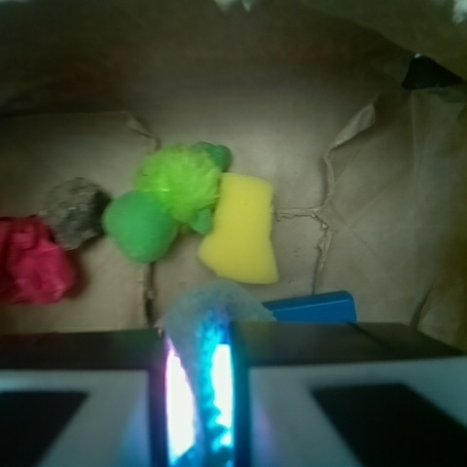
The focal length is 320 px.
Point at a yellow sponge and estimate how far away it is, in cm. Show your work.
Pixel: (238, 230)
Opposite edges: (237, 174), (237, 280)
Size in the image = 280 - 174 = 106 px
Actual size: about 5.3 cm
Distance from the camera = focal length * actual size / size in the image = 320 * 5.3 / 106 = 16.0 cm
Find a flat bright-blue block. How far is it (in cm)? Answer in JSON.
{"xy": [314, 305], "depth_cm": 17.4}
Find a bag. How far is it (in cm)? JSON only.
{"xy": [377, 224], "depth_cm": 17.8}
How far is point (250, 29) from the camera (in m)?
0.15
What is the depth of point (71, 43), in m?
0.14
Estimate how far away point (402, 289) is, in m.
0.18
